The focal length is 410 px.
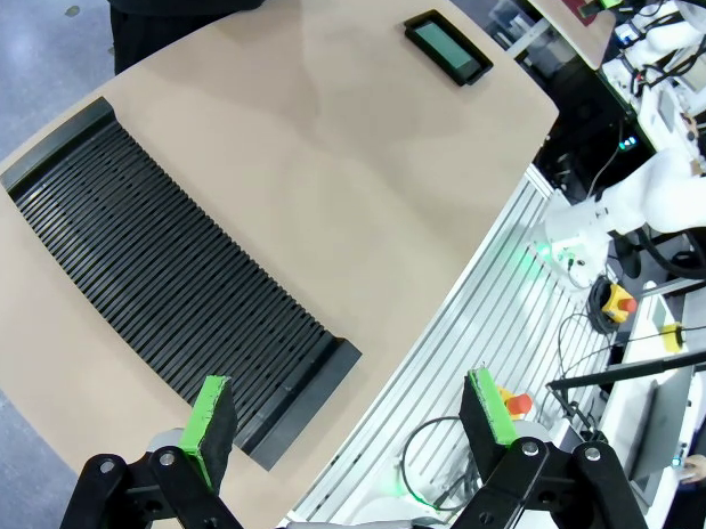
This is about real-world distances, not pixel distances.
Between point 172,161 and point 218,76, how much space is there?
16.8 centimetres

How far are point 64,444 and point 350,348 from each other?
36.6cm

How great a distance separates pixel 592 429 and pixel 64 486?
1602 millimetres

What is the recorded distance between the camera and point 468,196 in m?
0.702

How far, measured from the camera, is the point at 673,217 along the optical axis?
65.2 centimetres

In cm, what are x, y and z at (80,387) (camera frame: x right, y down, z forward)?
(-31.0, 13.9, 38.5)

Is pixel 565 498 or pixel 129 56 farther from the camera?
pixel 129 56

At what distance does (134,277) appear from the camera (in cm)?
43.4

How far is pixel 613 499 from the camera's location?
0.237 feet

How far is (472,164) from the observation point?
73.0cm

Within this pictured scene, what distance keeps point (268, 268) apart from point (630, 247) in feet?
10.154

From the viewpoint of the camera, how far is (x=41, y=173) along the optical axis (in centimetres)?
40.8

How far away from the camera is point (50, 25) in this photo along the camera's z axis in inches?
53.65

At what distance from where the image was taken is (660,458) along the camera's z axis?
739 millimetres

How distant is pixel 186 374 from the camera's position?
427mm

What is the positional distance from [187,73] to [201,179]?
191 millimetres

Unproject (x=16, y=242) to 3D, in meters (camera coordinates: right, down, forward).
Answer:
(-0.413, -0.028, 0.388)

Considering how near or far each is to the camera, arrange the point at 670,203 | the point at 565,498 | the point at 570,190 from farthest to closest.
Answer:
the point at 570,190 → the point at 670,203 → the point at 565,498

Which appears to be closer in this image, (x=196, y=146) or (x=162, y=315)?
(x=162, y=315)

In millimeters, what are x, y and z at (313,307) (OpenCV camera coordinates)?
(-52, 56, 534)

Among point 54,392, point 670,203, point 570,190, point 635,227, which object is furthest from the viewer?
point 570,190

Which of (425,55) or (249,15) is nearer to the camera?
(249,15)

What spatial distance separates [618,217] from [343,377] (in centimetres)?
74.6
